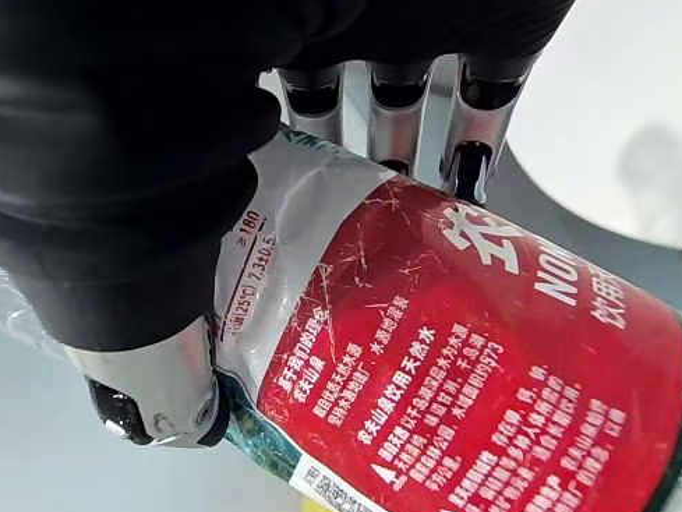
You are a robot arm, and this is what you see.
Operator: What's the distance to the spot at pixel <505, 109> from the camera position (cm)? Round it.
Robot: ~13 centimetres
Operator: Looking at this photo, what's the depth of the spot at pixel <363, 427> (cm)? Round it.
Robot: ~8 centimetres
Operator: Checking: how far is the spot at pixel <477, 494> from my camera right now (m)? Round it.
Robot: ~0.07 metres
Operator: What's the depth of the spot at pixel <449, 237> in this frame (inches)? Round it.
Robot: ~3 inches
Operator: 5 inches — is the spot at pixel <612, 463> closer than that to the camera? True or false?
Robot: true
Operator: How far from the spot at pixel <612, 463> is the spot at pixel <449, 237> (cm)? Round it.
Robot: ~5 centimetres
